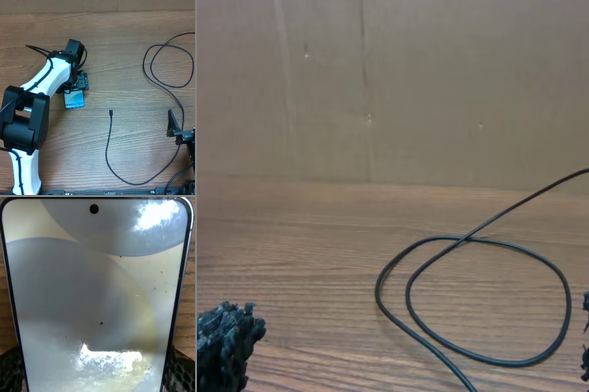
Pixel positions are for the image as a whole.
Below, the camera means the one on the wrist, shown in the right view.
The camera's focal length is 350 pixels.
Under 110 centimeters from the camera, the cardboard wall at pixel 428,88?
yes

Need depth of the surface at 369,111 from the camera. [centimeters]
61.3 centimeters

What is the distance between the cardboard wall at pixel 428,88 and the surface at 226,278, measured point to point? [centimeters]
39.7 centimeters

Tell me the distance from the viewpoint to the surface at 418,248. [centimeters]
45.7 centimeters

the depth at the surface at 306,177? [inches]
27.0 inches

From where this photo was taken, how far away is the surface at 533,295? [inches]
14.3 inches

